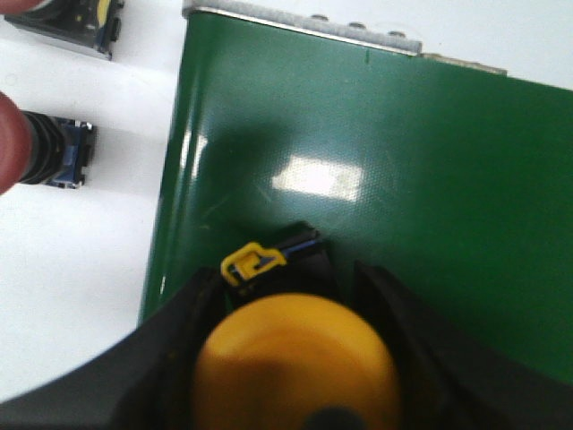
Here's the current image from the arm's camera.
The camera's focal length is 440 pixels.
jaw tips to the red button located at (40, 151) forward along the gripper's pointing direction ... 0.062 metres
the belt located at (403, 178) left/right of gripper ... right
the yellow button located at (295, 358) distance from fingertips ... 0.035 metres
TCP lateral offset to the red button located at (40, 151) ... left 0.089 metres
Hand cam up/down from the gripper's centerline for the red button located at (40, 151) ... up
the belt located at (403, 178) observed depth ... 0.154 metres
